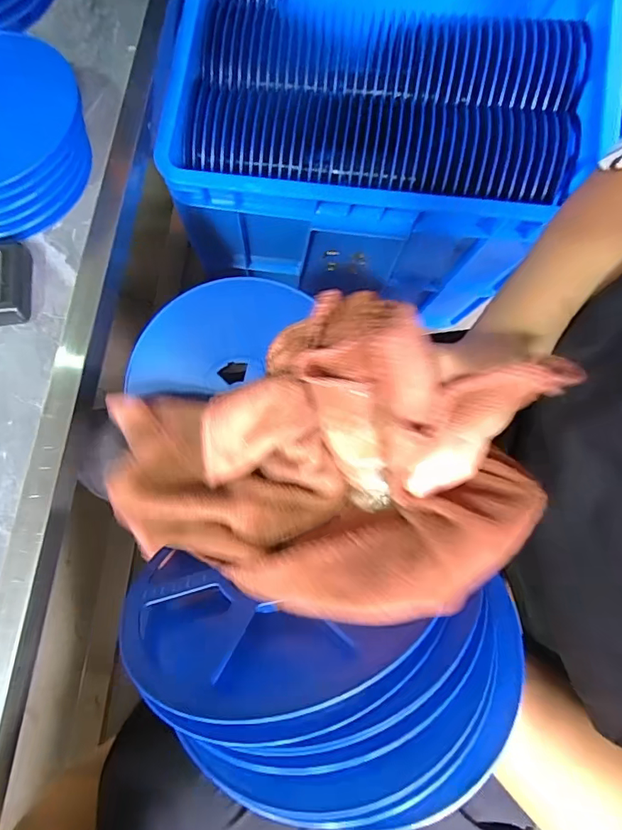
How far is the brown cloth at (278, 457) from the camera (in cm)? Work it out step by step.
Endpoints: (107, 494), (545, 494)
Real span: about 21.4 cm
Apparent span = 545 - 107 = 438 px
Focal length: about 460 px
Distance = focal length * real span / apparent span = 460 * 21.4 / 438 = 22.5 cm
